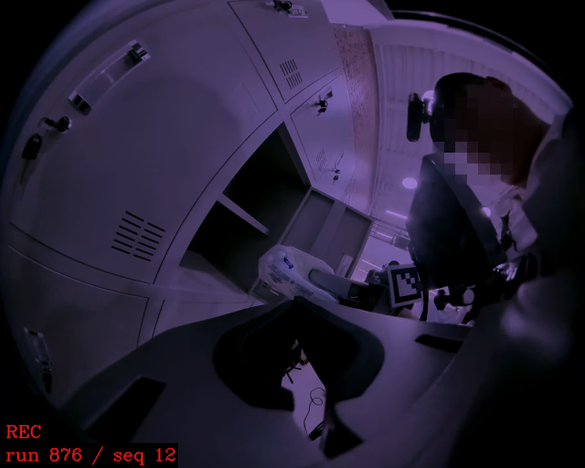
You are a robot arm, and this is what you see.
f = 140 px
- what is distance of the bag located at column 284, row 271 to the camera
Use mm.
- 213 millimeters
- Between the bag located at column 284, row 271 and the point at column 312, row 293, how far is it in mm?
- 55 millimeters
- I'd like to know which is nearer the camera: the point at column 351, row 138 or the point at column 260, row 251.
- the point at column 260, row 251
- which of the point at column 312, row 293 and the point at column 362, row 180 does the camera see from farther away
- the point at column 362, row 180
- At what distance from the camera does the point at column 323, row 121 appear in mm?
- 377 millimeters
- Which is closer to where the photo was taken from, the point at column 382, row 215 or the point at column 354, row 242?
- the point at column 354, row 242
